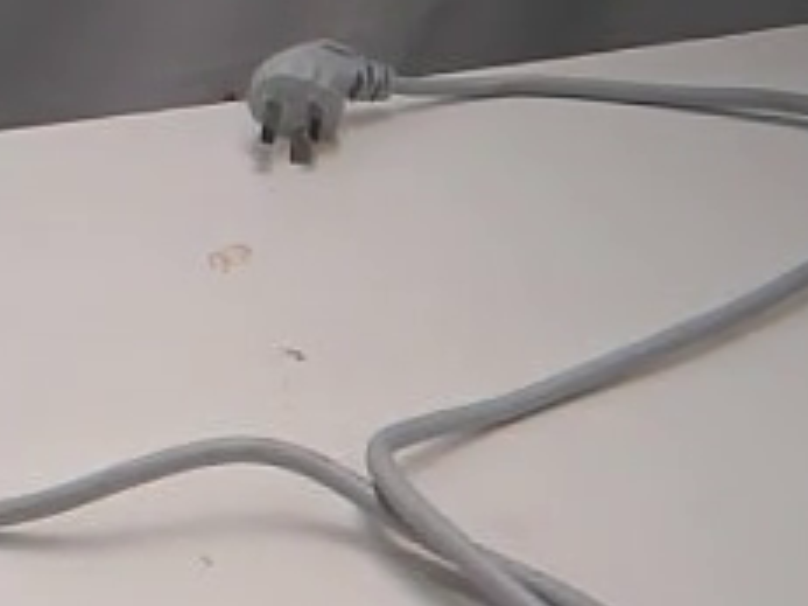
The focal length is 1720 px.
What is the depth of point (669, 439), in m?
0.464
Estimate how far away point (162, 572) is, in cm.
43.2
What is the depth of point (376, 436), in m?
0.477
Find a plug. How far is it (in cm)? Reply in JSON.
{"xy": [306, 89], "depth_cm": 62.1}
